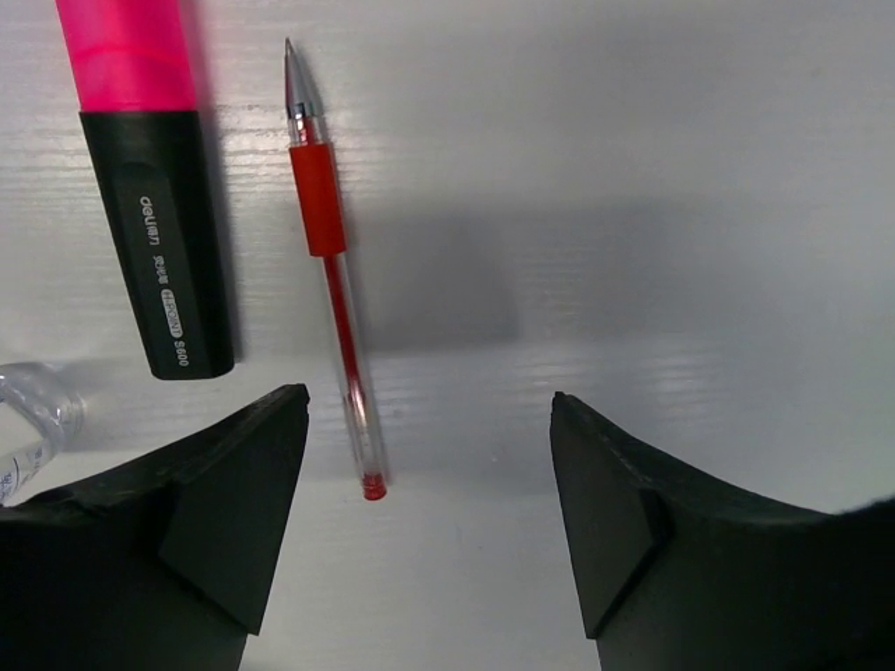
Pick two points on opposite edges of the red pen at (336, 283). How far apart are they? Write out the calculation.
True size ≈ 13.9 cm
Opposite edges: (288, 41), (380, 498)
Size in pixels = √((380 − 288)² + (498 − 41)²) = 466 px
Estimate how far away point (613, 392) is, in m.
0.183
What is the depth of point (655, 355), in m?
0.180
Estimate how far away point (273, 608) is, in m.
0.206
